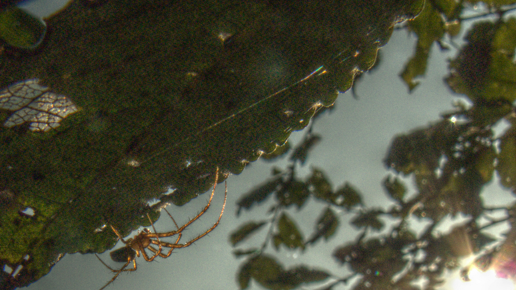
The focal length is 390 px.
The depth at the dark silhouetted leaf at pixel x=425, y=42 is twenty-one centimetres.
